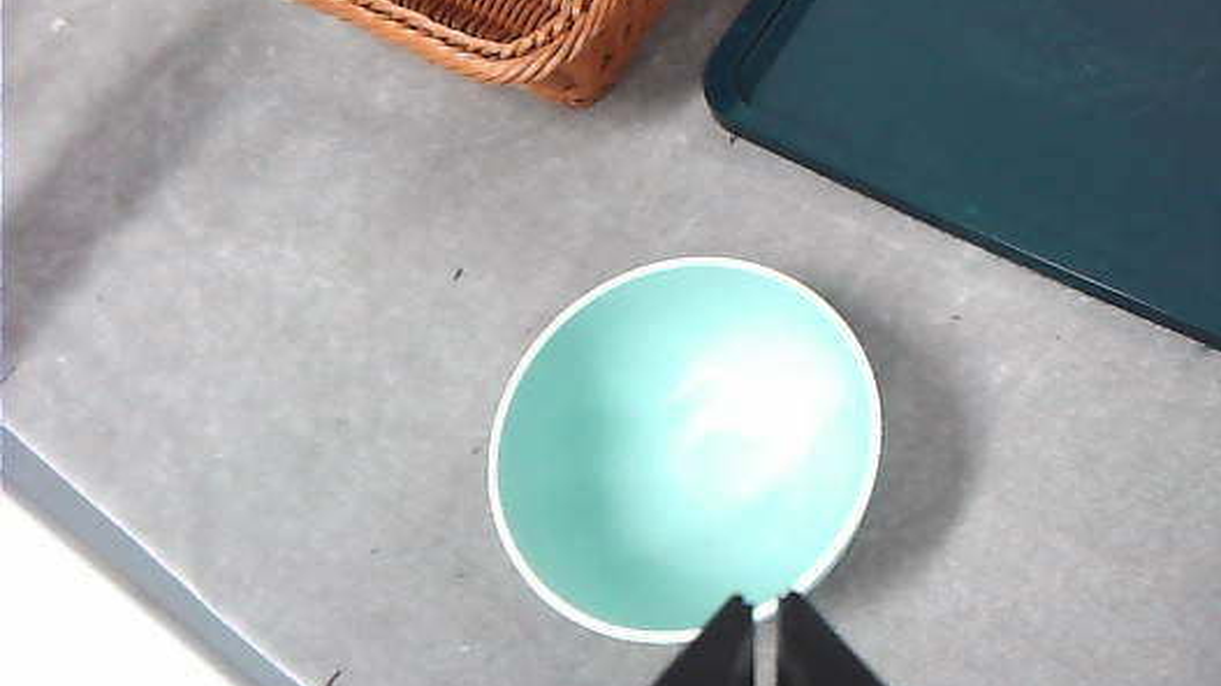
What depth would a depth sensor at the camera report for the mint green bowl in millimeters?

Approximately 370 mm.

